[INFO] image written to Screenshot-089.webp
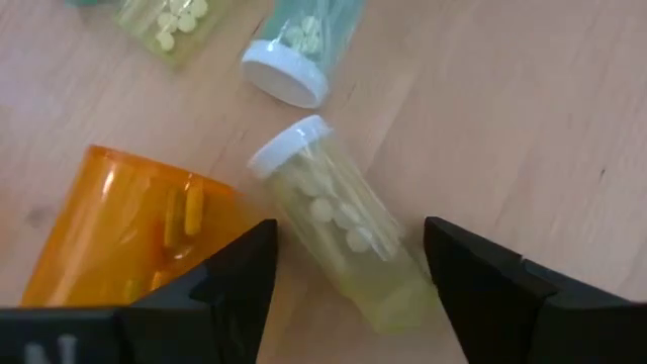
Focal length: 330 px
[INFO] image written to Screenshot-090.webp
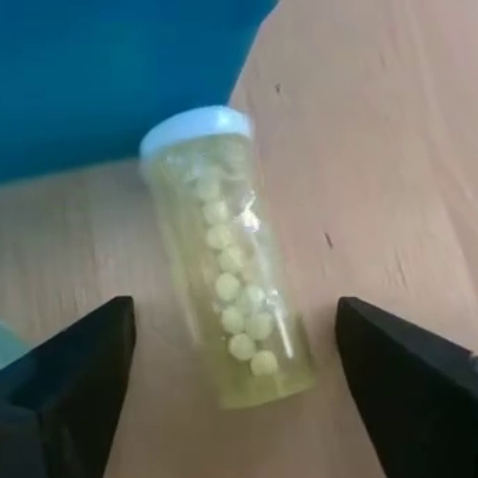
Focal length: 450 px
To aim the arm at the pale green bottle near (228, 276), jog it 4mm to the left and 13mm up.
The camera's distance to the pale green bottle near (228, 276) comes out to 104mm.
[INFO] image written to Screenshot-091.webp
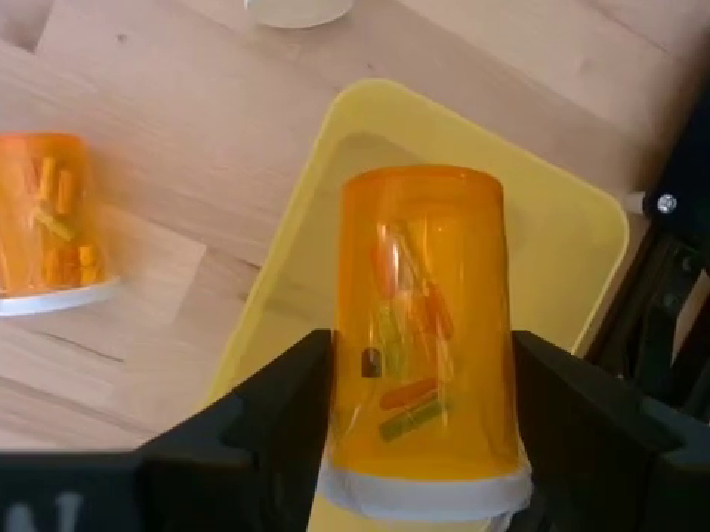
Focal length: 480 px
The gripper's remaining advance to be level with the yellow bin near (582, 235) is 144mm.
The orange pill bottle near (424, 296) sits 23mm from the gripper's fingertips.
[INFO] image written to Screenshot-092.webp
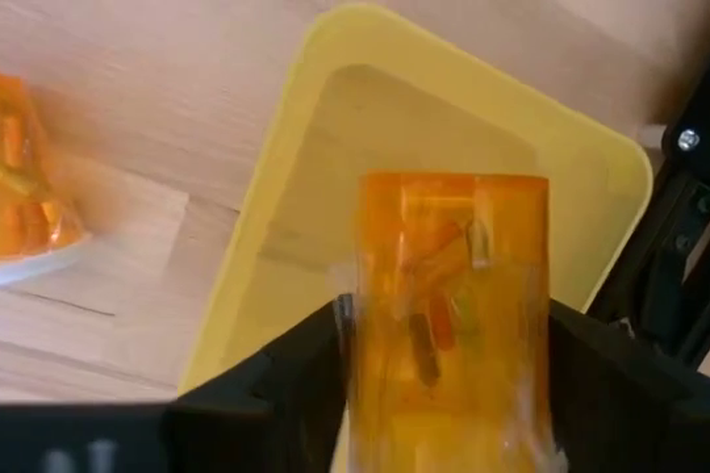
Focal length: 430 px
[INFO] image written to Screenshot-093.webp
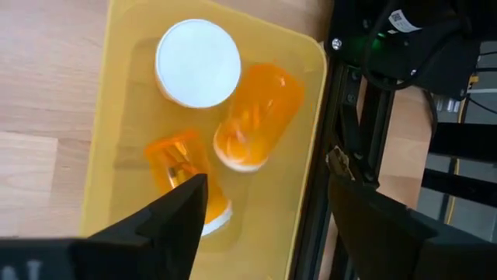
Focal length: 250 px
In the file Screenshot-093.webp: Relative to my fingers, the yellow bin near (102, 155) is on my left.
